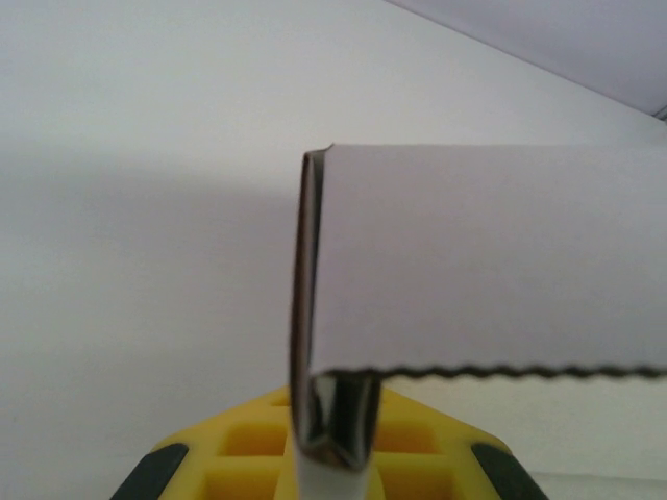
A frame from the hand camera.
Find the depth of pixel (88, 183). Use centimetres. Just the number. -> 20.8
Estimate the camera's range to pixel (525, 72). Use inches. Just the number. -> 21.0
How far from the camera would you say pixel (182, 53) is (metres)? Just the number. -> 0.285
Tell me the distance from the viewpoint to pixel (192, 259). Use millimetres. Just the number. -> 210
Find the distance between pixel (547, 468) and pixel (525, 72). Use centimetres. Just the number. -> 48.7
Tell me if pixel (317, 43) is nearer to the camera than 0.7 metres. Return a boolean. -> true
